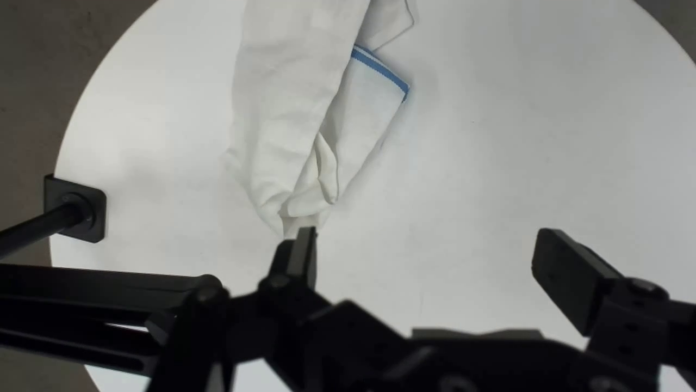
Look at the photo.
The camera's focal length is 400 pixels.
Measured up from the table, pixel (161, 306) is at 22.2 centimetres.
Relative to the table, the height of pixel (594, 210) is 0.0 centimetres.
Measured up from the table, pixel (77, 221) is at 2.1 centimetres.
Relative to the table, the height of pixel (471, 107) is 0.0 centimetres.
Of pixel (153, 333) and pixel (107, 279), pixel (107, 279) is lower.
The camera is 45.7 centimetres above the table.
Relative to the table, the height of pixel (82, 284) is 19.7 centimetres.
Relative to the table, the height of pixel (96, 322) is 22.7 centimetres.
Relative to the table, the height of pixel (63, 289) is 20.6 centimetres.
